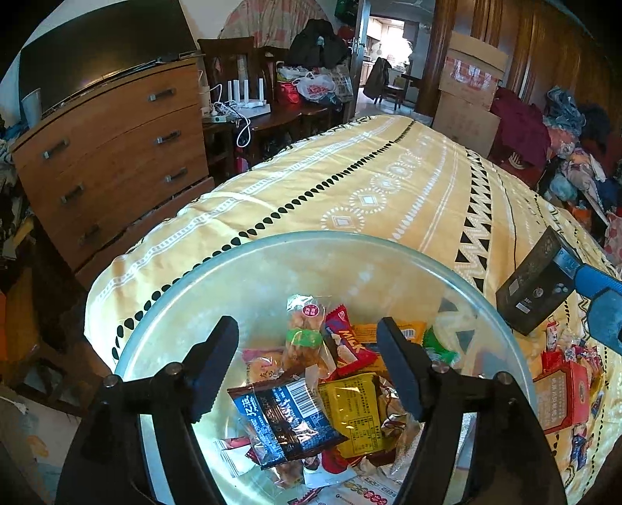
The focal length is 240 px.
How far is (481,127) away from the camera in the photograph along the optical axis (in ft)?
3.476

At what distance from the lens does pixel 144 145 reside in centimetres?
66.3

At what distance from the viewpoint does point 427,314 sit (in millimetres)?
247

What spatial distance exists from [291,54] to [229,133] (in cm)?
97.3

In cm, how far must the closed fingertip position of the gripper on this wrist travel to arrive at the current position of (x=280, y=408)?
7.0

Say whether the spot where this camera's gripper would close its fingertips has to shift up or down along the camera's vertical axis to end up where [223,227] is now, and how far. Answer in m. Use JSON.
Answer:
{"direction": "up", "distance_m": 0.085}

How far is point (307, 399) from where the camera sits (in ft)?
0.477

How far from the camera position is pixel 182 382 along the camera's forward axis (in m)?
0.066

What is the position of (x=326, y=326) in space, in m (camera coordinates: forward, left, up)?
(0.250, -0.017, -0.073)

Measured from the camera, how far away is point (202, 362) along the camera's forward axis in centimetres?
7.6

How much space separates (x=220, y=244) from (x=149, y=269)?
11.8cm

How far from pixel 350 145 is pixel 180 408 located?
28.25 inches

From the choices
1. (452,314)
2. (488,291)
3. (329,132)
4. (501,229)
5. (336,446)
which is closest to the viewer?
(336,446)

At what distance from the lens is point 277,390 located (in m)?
0.148

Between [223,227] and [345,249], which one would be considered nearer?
[345,249]

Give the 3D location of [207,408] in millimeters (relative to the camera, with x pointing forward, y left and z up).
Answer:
(68, 37, -54)

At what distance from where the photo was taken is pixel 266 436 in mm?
125

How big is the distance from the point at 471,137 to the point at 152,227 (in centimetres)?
187.5

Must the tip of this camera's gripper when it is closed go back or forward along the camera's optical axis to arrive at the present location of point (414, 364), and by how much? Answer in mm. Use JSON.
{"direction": "back", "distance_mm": 54}

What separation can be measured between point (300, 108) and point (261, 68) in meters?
0.433

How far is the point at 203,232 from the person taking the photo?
0.358 meters

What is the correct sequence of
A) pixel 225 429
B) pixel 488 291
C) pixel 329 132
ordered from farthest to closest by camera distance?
pixel 329 132, pixel 488 291, pixel 225 429

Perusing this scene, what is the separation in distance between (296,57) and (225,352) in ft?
6.455

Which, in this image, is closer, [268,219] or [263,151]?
[268,219]

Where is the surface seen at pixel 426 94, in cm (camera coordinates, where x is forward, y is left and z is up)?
(135.8, -89.2, 126.1)

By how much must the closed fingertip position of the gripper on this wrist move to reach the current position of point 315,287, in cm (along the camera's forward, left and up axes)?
(12.9, -0.6, 0.3)
